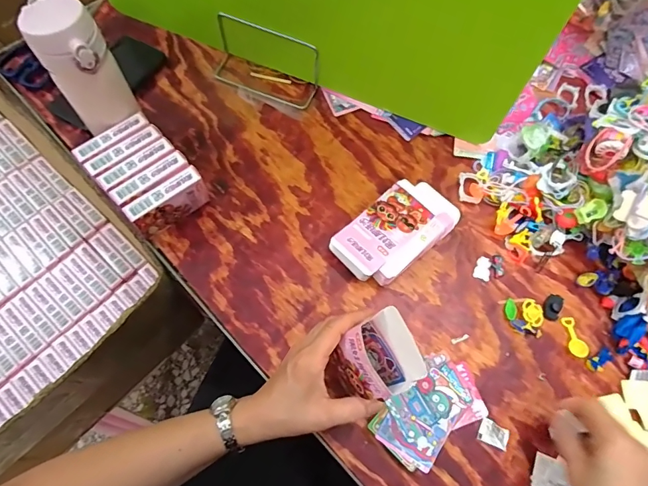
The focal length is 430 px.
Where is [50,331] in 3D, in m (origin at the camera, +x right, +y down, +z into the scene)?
(-0.386, 0.125, 0.605)

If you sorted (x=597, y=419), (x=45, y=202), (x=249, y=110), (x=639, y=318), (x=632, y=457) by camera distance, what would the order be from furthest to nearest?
(x=45, y=202), (x=249, y=110), (x=639, y=318), (x=597, y=419), (x=632, y=457)

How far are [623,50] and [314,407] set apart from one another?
2.404 feet

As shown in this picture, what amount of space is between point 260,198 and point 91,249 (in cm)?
29.2

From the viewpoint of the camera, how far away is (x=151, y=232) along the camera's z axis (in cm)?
52.1

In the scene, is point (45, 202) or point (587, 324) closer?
point (587, 324)

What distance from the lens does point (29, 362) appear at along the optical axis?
1.929ft

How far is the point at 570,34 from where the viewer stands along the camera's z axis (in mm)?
685

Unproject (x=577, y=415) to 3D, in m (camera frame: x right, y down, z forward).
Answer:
(0.249, 0.169, 0.411)

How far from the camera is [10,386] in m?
0.577

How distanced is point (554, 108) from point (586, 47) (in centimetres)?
15.5

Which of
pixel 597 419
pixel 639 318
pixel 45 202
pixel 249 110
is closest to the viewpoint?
pixel 597 419

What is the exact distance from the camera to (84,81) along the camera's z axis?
1.499 feet

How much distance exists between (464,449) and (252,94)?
53.7cm

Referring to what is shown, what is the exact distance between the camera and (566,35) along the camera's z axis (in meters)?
0.687

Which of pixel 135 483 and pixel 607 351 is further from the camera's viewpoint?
pixel 607 351

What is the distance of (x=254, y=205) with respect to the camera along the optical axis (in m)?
0.561

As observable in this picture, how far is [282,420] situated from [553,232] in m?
0.403

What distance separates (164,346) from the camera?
0.625m

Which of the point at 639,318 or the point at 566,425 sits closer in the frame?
the point at 566,425

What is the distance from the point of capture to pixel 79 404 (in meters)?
0.536

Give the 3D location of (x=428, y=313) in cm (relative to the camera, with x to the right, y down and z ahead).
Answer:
(12.7, 8.5, 51.0)

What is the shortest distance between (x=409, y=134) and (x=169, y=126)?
1.105 ft
